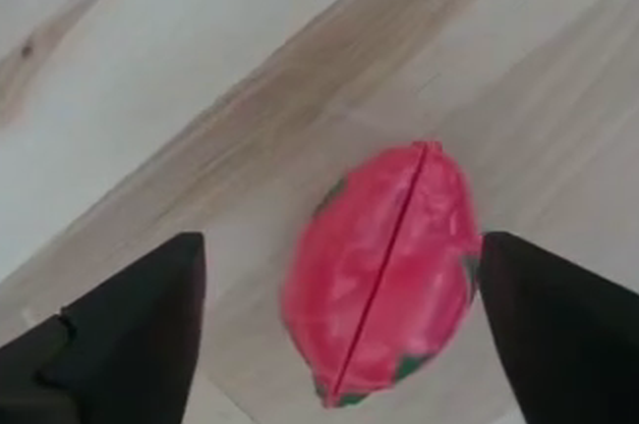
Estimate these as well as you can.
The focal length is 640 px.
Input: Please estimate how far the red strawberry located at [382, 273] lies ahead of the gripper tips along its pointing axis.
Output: 0.036 m.
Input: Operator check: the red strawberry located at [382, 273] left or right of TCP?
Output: Right.
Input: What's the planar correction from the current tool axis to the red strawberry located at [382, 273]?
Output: 0.012 m right, 0.023 m down.
